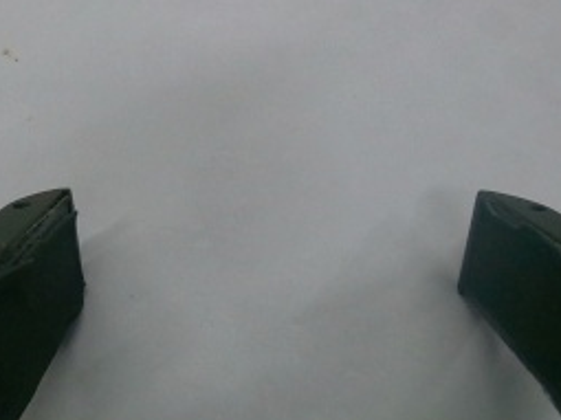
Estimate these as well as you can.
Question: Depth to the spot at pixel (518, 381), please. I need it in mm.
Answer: ~100mm

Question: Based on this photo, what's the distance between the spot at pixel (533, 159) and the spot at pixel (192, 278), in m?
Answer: ~0.089m

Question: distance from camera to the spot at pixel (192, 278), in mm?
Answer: ~102mm

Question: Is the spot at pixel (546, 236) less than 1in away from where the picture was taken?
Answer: no

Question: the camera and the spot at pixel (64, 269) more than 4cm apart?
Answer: yes

